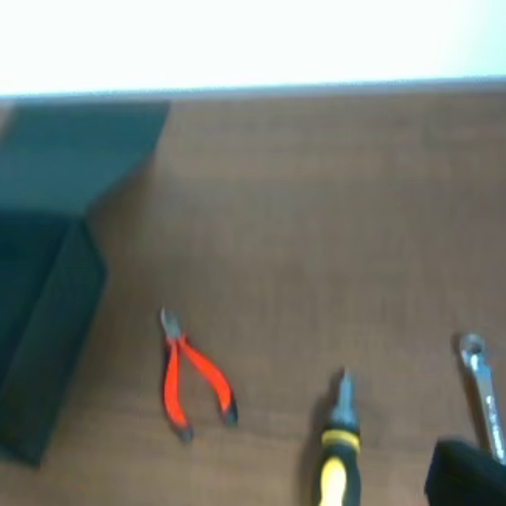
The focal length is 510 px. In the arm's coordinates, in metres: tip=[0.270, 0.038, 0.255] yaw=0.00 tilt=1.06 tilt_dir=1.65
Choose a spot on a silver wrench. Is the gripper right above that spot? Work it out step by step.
Silver wrench: at (485, 399)
Spot straight below the gripper: below the image
Error right in the image ≈ 0.176 m
Error up in the image ≈ 0.112 m
Image right, in the arm's axes = (cos(yaw), sin(yaw)) = (cos(0.00), sin(0.00)) = (1.000, 0.000)
Image up, in the arm's axes = (-sin(yaw), cos(yaw)) = (0.000, 1.000)
Move = error right × image right + error up × image up = 0.176 × (1.000, 0.000) + 0.112 × (0.000, 1.000) = (0.176, 0.112) m
Goal = tip + move = (0.270, 0.038) + (0.176, 0.112) = (0.446, 0.150) m
Distance to move = √(0.176² + 0.112²) = 0.209 m
Lined up (within 0.02 m)? 0.209 ≥ 0.02, so no
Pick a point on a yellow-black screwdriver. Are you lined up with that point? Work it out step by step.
Yellow-black screwdriver: at (337, 464)
Spot straight below the gripper: below the image
Error right in the image ≈ 0.064 m
Error up in the image ≈ 0.063 m
Image right, in the arm's axes = (cos(yaw), sin(yaw)) = (cos(0.00), sin(0.00)) = (1.000, 0.000)
Image up, in the arm's axes = (-sin(yaw), cos(yaw)) = (0.000, 1.000)
Move = error right × image right + error up × image up = 0.064 × (1.000, 0.000) + 0.063 × (0.000, 1.000) = (0.064, 0.063) m
Goal = tip + move = (0.270, 0.038) + (0.064, 0.063) = (0.334, 0.101) m
Distance to move = √(0.064² + 0.063²) = 0.090 m
Lined up (within 0.02 m)? 0.090 ≥ 0.02, so no
